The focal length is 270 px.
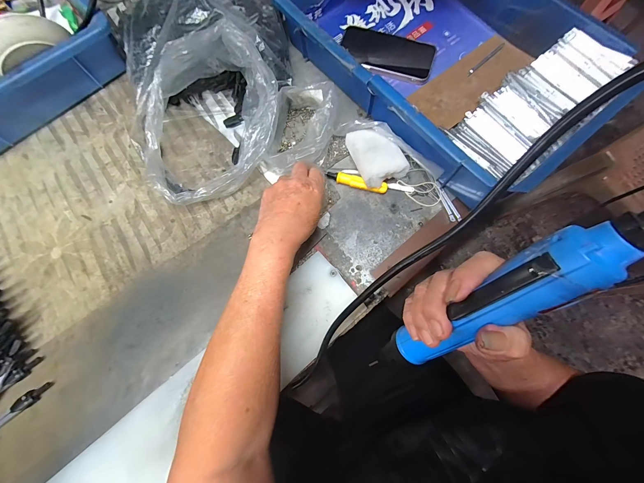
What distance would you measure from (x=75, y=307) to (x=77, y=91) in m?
0.307

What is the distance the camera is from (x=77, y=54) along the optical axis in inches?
13.88

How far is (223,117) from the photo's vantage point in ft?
1.340

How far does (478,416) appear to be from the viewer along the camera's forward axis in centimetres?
24.5

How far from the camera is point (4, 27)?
12.09 inches

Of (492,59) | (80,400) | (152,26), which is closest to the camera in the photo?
(80,400)

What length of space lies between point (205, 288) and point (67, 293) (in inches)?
6.76

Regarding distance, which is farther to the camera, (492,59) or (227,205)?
(492,59)

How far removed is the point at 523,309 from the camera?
0.158 m

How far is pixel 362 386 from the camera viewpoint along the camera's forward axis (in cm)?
41.5

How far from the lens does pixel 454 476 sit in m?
0.208

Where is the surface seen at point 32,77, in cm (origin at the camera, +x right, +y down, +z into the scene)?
(-35.9, -20.3, 33.6)

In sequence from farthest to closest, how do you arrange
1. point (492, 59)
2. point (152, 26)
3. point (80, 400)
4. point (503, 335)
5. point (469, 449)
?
point (492, 59) > point (152, 26) > point (80, 400) > point (469, 449) > point (503, 335)

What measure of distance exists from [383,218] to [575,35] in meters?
0.335

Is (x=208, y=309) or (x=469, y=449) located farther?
(x=208, y=309)

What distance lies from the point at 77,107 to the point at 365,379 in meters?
0.604

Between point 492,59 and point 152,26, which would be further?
point 492,59

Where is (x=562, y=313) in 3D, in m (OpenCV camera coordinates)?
(0.805, 0.240, 0.906)

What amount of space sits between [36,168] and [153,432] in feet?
1.298

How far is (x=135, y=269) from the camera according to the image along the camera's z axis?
0.349m

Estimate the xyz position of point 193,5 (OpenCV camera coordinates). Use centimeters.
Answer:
(-15.6, -28.5, 32.7)

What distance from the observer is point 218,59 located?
364 mm

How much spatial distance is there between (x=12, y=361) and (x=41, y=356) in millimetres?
23
